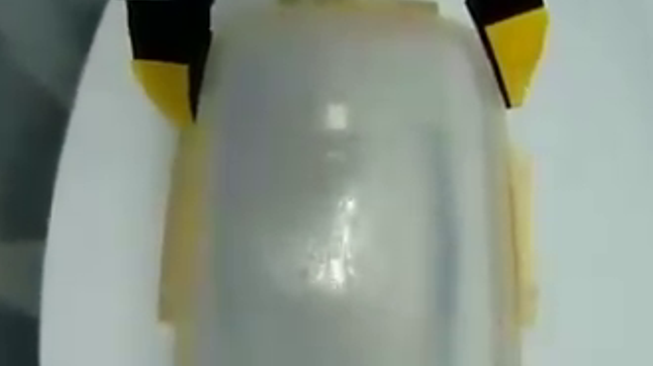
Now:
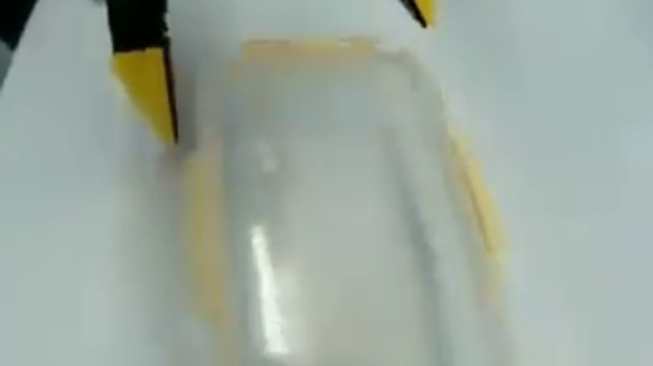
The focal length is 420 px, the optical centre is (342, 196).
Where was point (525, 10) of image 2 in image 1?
out of view
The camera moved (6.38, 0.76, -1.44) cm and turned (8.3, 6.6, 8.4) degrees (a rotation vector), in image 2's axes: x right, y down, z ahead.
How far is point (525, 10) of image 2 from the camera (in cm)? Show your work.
Match in image 1: out of view, so can't triangulate
Estimated depth ≈ 34.9 cm
